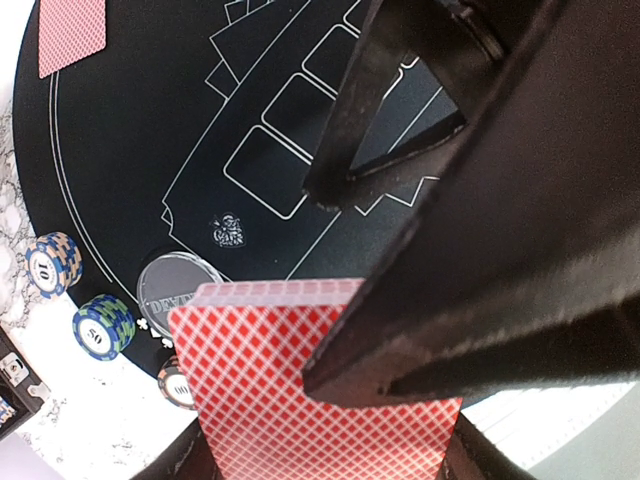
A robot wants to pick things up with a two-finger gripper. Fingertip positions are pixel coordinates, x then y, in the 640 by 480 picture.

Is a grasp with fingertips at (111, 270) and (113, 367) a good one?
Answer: Yes

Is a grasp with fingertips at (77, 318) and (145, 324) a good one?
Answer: Yes

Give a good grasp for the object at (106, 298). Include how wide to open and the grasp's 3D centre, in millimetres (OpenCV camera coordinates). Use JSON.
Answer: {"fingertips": [[68, 317], [159, 330]], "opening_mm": 84, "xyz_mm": [-151, 54, 199]}

